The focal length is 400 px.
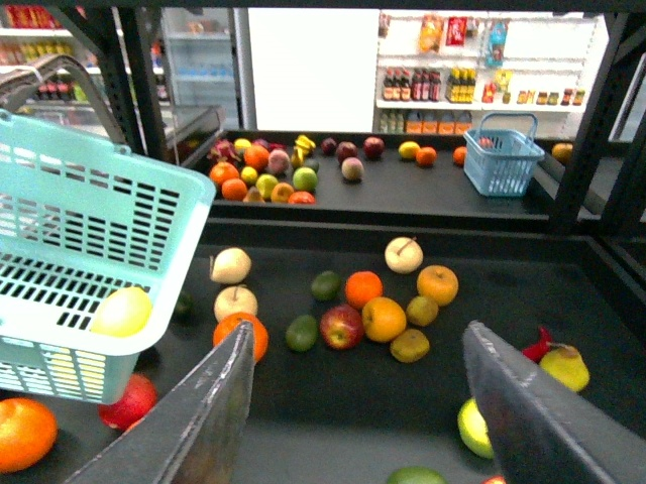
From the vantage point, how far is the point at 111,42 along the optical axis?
2.831ft

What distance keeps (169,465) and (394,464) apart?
58.4 centimetres

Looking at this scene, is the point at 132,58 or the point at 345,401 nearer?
the point at 345,401

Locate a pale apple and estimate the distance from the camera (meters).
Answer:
[404,255], 0.940 meters

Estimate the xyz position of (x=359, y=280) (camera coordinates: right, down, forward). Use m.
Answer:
(0.076, 0.071, 0.839)

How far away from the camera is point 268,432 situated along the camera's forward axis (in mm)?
607

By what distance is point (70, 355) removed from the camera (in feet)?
1.174

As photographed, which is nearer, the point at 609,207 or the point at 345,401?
the point at 345,401

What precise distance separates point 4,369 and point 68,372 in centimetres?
5.9

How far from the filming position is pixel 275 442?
0.593 m

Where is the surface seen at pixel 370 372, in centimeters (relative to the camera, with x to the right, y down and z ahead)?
(8.4, 22.3, 70.9)

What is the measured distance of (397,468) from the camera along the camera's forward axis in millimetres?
562

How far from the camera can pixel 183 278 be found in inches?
15.86

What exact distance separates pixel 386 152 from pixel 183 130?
33.34 inches

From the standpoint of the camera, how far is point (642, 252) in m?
1.005

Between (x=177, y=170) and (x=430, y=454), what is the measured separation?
538 millimetres

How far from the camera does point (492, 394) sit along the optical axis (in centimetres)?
9.0

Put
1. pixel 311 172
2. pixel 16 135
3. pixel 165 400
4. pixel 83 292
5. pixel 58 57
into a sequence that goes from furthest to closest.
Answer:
pixel 311 172, pixel 83 292, pixel 16 135, pixel 58 57, pixel 165 400
